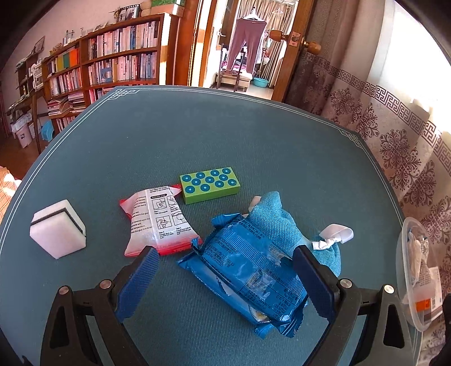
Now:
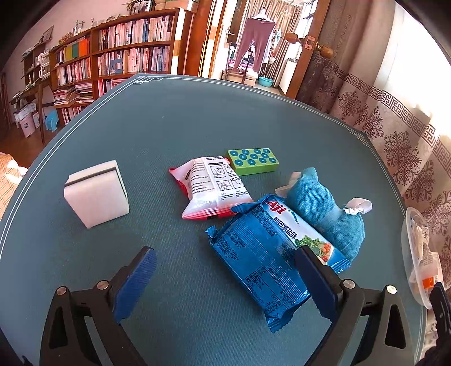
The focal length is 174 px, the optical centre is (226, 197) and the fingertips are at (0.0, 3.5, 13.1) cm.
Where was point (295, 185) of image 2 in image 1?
[248, 217]
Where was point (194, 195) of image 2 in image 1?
[132, 234]
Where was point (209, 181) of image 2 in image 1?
[148, 218]
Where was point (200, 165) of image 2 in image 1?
[141, 200]
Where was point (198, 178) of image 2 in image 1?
[137, 215]
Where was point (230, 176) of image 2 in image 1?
[172, 210]
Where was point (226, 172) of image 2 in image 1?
[168, 205]
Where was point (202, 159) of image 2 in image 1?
[146, 191]
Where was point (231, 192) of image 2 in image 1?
[171, 230]
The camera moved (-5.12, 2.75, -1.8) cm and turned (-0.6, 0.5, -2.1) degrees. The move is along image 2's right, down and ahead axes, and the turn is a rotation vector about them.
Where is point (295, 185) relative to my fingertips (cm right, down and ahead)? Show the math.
In image 1: (248, 217)
Lens distortion: too large to triangulate
Depth by eye ≈ 15.8 cm
Right of the camera ≈ 6.6 cm
Down from the camera ≈ -1.2 cm
Offset = (right, down, depth) − fingertips = (6.6, -1.2, 15.8) − (0.0, 3.5, 13.1) = (6.6, -4.7, 2.7) cm
Would closing now pinch that exact spot? no
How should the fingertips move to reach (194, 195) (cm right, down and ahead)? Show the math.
In image 1: (132, 234)
Lens distortion: too large to triangulate
Depth by eye ≈ 14.1 cm
Right of the camera = (x − centre x) × depth / focal length = (194 − 226) × 14.1 / 174 = -2.6 cm
Down from the camera = (y − centre y) × depth / focal length = (195 − 197) × 14.1 / 174 = -0.2 cm
Offset = (right, down, depth) − fingertips = (-2.6, -0.2, 14.1) − (0.0, 3.5, 13.1) = (-2.6, -3.7, 1.0) cm
Would closing now pinch that exact spot? no
